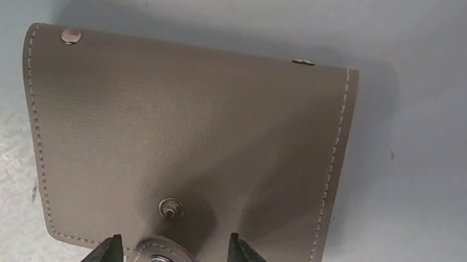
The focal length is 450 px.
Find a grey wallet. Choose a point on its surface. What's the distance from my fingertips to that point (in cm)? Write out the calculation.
Where the fingertips would meet: pixel (173, 246), depth ≈ 14.9 cm
Grey wallet: pixel (191, 135), depth ≈ 14.1 cm
Ahead = object depth − fingertip depth = 14.1 − 14.9 = -0.8 cm
Right of the fingertips ≈ 0.6 cm
Down from the fingertips ≈ -3.6 cm
Total distance = √(ahead² + right² + down²) = √((-0.8)² + 0.6² + (-3.6)²) = 3.7 cm
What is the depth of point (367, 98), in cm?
13.7
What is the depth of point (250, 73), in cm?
12.8
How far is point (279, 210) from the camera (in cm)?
14.5
